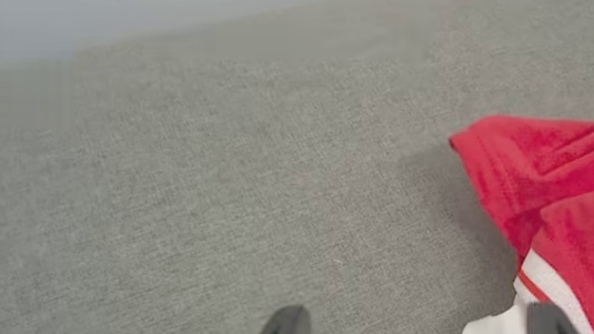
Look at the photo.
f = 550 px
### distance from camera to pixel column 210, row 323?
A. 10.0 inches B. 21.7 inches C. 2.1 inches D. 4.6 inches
A. 10.0 inches

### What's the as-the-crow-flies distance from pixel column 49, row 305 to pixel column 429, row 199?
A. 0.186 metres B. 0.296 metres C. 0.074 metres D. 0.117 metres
A. 0.186 metres

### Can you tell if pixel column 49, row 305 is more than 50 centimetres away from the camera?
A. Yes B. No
B. No

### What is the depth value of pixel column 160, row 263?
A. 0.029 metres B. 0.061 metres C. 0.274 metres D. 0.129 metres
C. 0.274 metres

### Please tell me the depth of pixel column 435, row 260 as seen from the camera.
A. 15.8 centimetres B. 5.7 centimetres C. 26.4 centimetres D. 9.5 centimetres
C. 26.4 centimetres

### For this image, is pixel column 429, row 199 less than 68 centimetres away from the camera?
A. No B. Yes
B. Yes

